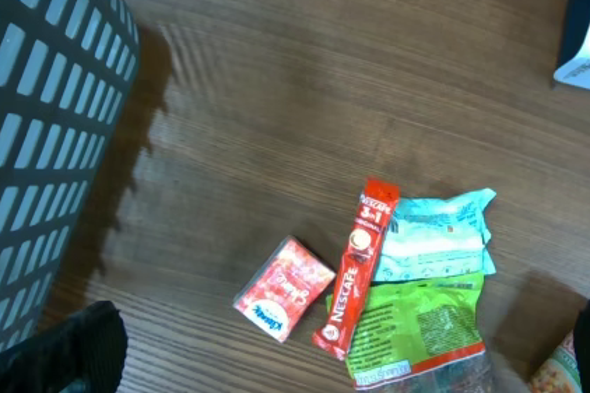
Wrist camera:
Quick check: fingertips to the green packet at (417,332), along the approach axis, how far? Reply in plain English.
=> The axial distance from the jaws to the green packet at (417,332) is 9 inches.
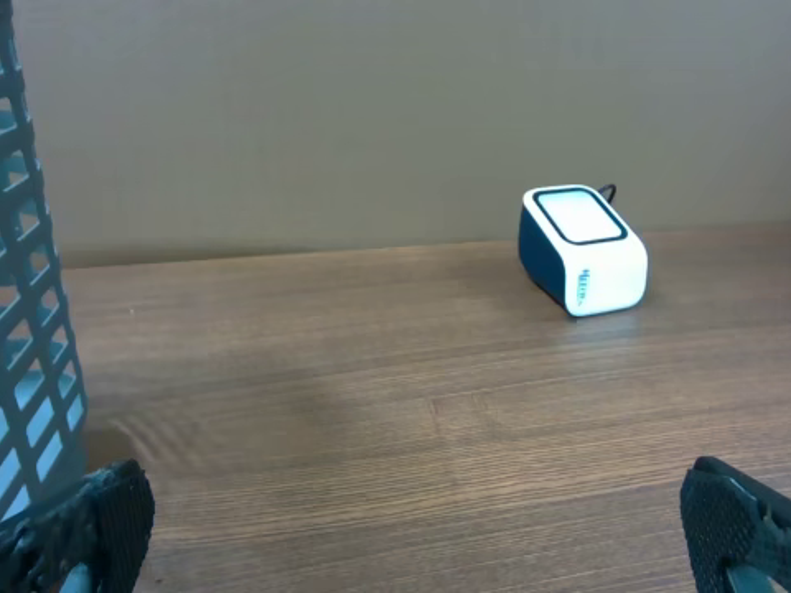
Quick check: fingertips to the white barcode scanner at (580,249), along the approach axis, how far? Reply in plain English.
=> The axial distance from the jaws to the white barcode scanner at (580,249) is 15 inches.
